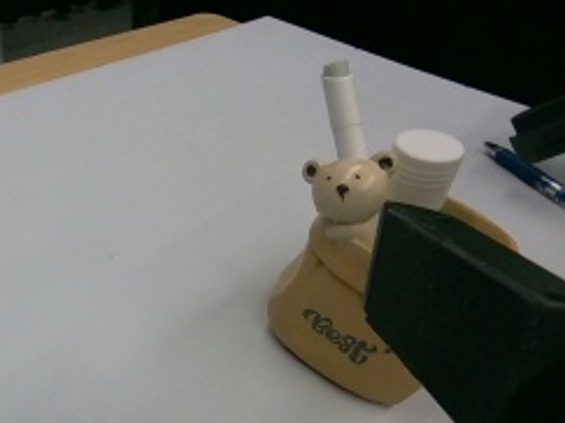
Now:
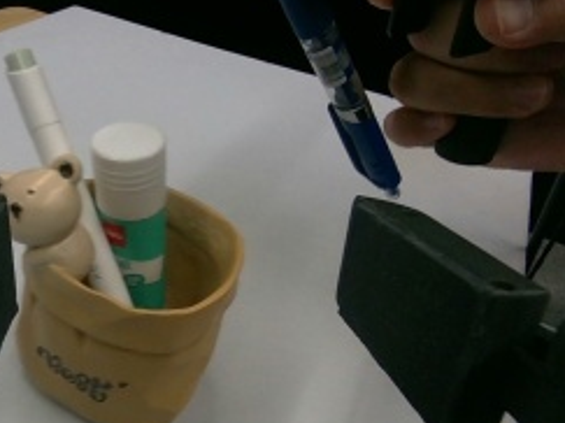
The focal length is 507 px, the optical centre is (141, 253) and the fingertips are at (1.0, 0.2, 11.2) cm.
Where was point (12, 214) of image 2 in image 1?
[337, 194]
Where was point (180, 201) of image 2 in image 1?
[452, 204]
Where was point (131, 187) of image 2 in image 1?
[426, 184]
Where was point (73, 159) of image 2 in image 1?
[391, 154]
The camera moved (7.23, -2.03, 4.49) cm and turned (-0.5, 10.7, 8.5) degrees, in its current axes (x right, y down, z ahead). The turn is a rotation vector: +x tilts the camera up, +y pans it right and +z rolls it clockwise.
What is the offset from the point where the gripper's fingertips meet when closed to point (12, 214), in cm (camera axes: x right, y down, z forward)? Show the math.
Match in image 1: (337, 194)
Lens distortion: small
Without the rotation = (337, 194) rotated by (0.5, -10.7, -8.5) degrees = (224, 172)
Shift in x = 224 - 12 = 212 px
Pixels from centre = 224 - 141 = 83 px
Depth = (focal length * move right - pixels from centre * move ahead) / shift = (507 * 7.23 - 83 * 4.49) / 212 = (3665.61 - 372.67) / 212 = 3292.94 / 212 = 15.5 cm
Right of the camera = (x - centre x) * depth / focal length = (12 - 141) * 15.5 / 507 = -3.9 cm
Down from the camera = (y - centre y) * depth / focal length = (214 - 253) * 15.5 / 507 = -1.2 cm
Offset = (right, down, depth) - fingertips = (-3.9, -1.2, 15.5) - (1.0, 0.2, 11.2) = (-4.9, -1.4, 4.3) cm
Would the fingertips close on that exact spot? no
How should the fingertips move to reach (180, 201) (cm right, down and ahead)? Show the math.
Match in image 1: (452, 204)
Lens distortion: small
Without the rotation = (452, 204) rotated by (0.5, -10.7, -8.5) degrees = (325, 169)
Shift in x = 325 - 180 = 145 px
Pixels from centre = 325 - 141 = 184 px
Depth = (focal length * move right - pixels from centre * move ahead) / shift = (507 * 7.23 - 184 * 4.49) / 145 = (3665.61 - 826.16) / 145 = 2839.45 / 145 = 19.6 cm
Right of the camera = (x - centre x) * depth / focal length = (180 - 141) * 19.6 / 507 = 1.5 cm
Down from the camera = (y - centre y) * depth / focal length = (201 - 253) * 19.6 / 507 = -2.0 cm
Offset = (right, down, depth) - fingertips = (1.5, -2.0, 19.6) - (1.0, 0.2, 11.2) = (0.5, -2.2, 8.4) cm
Would the fingertips close on that exact spot? no
